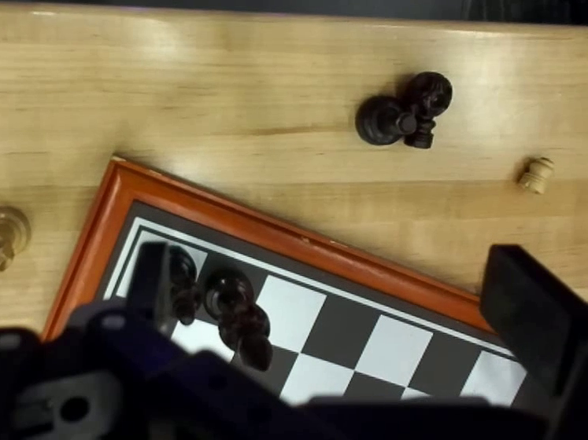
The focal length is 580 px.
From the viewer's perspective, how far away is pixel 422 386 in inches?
15.63

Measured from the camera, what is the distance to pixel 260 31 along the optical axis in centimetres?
32.8

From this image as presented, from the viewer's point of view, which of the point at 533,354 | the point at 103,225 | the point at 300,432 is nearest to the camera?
the point at 300,432

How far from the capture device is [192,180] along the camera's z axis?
335 millimetres

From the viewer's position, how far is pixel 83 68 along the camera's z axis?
0.989ft

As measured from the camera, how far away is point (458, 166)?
390 mm

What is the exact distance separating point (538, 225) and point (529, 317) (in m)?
0.30

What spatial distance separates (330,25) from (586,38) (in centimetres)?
17.5

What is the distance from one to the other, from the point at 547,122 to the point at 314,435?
37.5cm

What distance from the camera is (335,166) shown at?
36.2 cm

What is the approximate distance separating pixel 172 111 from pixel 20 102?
0.08 meters

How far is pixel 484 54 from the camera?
0.38 metres

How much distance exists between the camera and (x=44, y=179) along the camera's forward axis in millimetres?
307

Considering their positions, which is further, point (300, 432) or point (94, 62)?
point (94, 62)

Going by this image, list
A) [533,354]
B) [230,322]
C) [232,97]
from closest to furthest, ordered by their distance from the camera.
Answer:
1. [533,354]
2. [230,322]
3. [232,97]

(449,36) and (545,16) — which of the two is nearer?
(449,36)

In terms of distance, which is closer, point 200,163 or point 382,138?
point 200,163

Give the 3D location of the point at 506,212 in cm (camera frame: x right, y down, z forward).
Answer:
(14.1, -0.5, 40.9)

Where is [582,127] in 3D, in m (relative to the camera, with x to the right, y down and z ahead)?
(0.191, -0.062, 0.412)

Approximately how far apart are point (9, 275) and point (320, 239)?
183mm

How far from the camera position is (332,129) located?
1.167 feet

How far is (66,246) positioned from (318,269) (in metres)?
0.15

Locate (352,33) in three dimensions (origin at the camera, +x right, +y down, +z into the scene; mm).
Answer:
(34, -111, 346)
